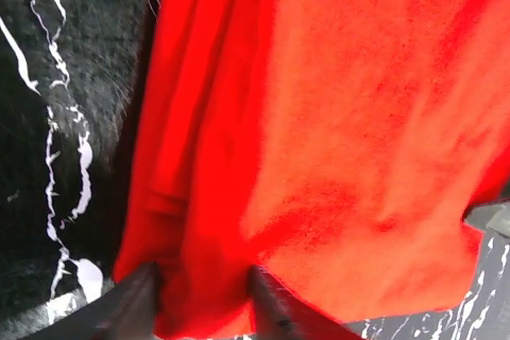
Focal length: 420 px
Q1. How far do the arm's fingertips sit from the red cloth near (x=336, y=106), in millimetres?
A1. Around 86 mm, I'd say.

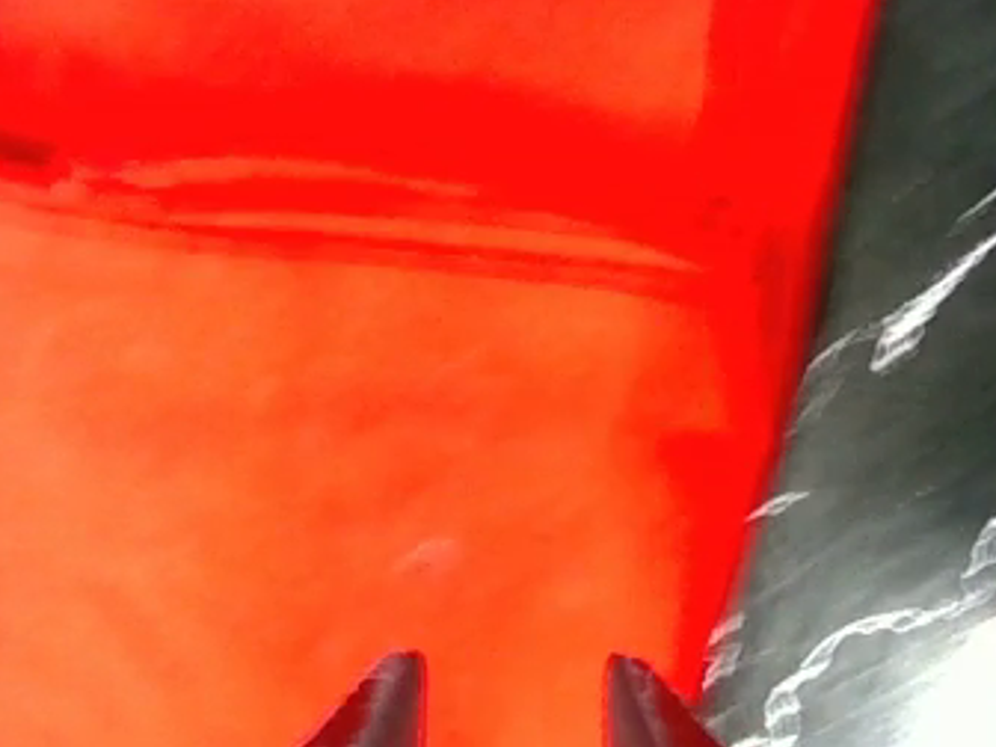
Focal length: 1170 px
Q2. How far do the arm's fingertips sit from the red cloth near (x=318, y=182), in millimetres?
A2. Around 119 mm, I'd say.

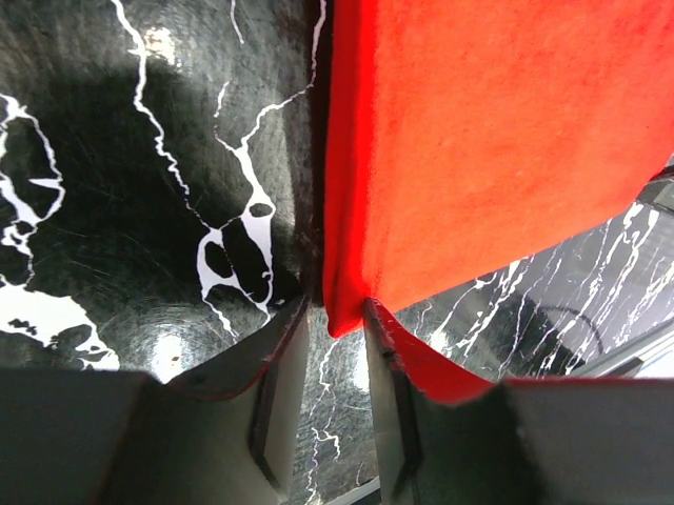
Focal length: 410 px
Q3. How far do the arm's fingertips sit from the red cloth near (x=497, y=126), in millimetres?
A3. Around 86 mm, I'd say.

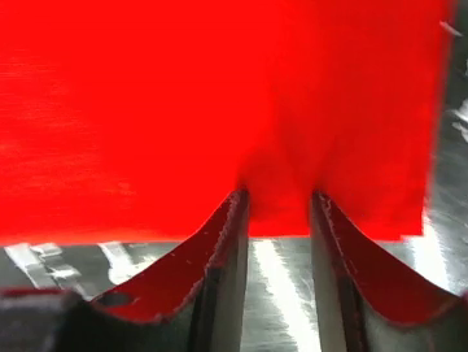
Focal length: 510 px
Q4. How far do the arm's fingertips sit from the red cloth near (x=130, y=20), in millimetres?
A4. Around 65 mm, I'd say.

